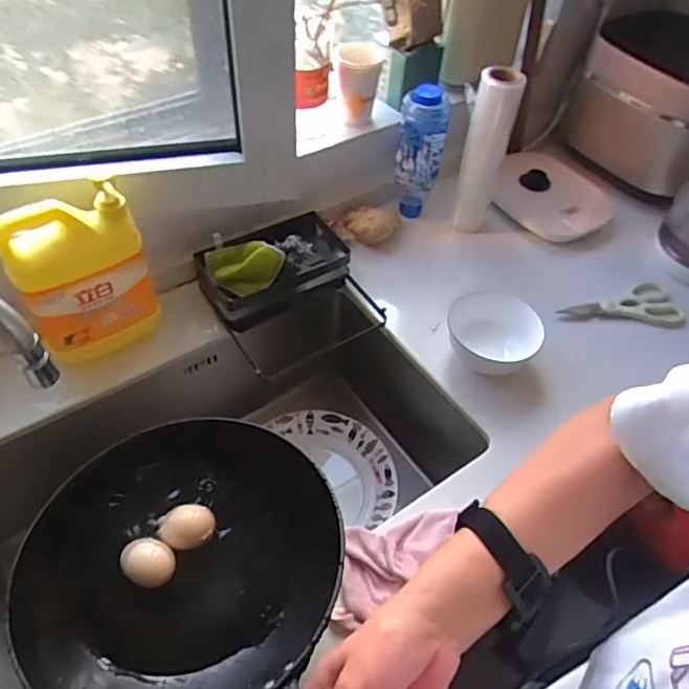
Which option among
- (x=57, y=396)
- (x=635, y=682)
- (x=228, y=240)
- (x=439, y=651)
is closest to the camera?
(x=635, y=682)

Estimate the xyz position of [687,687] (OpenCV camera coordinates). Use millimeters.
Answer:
(167, 167, 283)

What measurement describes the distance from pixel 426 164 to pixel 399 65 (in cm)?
16.4

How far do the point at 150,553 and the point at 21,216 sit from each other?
372 millimetres

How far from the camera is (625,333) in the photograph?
2.794 ft

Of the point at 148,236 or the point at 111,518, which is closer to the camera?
the point at 111,518

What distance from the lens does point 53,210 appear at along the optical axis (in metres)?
0.623

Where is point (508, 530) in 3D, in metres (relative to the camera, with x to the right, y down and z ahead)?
(0.117, 0.133, 0.413)

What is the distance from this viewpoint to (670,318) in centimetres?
87.6

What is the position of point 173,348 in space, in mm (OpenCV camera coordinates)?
(-235, 5, 797)

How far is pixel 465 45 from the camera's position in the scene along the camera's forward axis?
1.029 meters

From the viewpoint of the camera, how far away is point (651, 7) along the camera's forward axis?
109.7 centimetres

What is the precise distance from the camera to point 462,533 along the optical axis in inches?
16.44

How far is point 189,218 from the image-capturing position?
775mm

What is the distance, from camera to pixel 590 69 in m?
1.054

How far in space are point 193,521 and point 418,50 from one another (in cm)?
77.1

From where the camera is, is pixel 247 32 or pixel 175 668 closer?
pixel 175 668

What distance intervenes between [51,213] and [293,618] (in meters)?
0.485

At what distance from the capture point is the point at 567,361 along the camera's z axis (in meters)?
0.803

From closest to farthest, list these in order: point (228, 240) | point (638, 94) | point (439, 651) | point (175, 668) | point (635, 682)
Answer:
point (635, 682) < point (439, 651) < point (175, 668) < point (228, 240) < point (638, 94)

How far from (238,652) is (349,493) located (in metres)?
0.387

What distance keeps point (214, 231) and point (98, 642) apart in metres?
0.527

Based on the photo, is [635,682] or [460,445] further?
[460,445]
